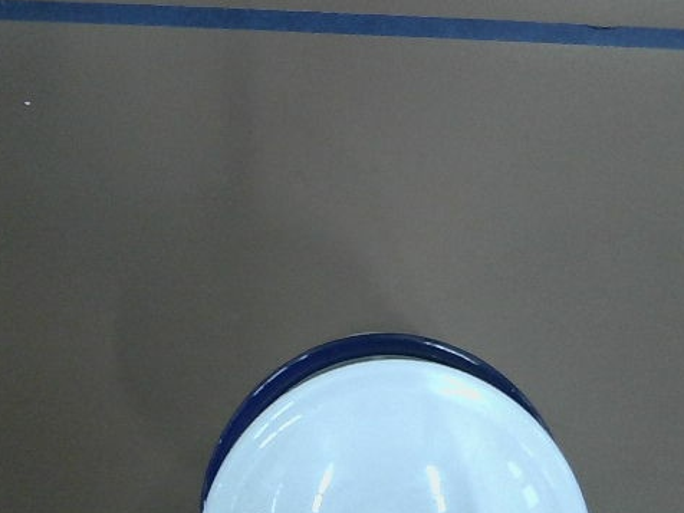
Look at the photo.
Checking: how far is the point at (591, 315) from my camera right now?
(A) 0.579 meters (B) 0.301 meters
B
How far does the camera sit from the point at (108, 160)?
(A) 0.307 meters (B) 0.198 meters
A
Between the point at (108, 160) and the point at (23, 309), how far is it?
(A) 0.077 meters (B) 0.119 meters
A
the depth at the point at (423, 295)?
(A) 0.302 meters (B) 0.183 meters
A
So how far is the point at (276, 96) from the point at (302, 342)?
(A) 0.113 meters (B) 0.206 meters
A
